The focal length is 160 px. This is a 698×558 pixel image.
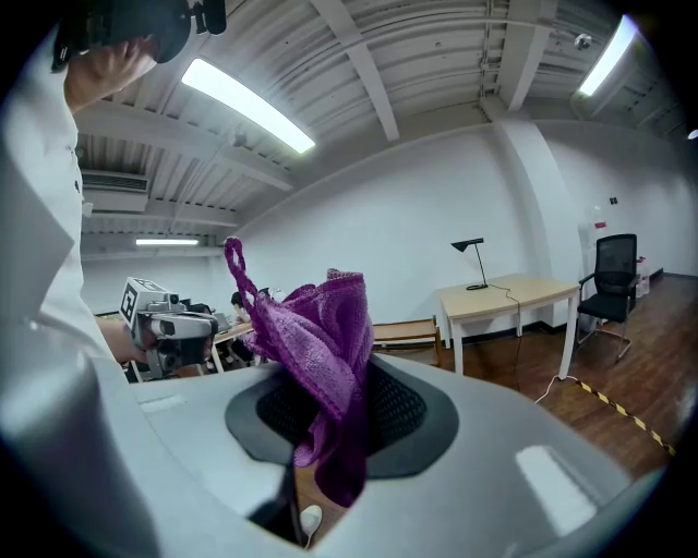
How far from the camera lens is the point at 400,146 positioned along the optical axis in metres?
1.626

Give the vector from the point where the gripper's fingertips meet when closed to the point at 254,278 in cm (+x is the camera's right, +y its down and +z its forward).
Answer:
(-199.5, 1.0, 310.7)

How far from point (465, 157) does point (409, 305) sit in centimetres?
187.0

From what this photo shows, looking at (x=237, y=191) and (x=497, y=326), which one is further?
(x=237, y=191)

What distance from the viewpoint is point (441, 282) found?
5.550ft

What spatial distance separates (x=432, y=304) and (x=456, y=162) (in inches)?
65.51

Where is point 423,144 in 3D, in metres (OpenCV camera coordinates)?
(0.906, -1.593, 1.579)

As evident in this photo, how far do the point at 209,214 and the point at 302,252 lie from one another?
6.929 feet

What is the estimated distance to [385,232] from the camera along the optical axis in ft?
6.305

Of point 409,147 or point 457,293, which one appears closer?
point 457,293

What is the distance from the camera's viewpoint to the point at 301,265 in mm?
2549

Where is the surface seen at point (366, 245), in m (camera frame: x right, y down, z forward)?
(0.227, -0.375, 2.038)

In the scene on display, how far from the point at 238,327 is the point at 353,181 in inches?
93.75

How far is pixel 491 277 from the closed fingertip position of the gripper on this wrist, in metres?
2.023

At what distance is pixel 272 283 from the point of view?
294.9cm

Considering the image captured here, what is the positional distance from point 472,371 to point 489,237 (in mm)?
1346

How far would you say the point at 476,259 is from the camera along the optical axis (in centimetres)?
149.9

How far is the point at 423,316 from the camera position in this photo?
1.807 m

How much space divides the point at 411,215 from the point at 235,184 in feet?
9.024

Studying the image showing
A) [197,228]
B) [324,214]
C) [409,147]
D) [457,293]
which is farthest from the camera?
[197,228]

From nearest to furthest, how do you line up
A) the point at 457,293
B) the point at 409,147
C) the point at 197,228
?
the point at 457,293
the point at 409,147
the point at 197,228

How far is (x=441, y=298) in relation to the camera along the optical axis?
1297 millimetres

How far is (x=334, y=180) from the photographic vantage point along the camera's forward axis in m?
2.148

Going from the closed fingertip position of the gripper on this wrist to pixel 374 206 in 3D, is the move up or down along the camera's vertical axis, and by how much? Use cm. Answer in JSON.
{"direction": "up", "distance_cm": 91.3}

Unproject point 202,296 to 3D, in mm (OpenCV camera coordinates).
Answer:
(-3740, 549, 3358)

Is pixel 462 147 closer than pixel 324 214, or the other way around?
pixel 462 147

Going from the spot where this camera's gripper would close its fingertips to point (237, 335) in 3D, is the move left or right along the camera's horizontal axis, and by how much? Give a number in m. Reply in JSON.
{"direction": "left", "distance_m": 1.275}
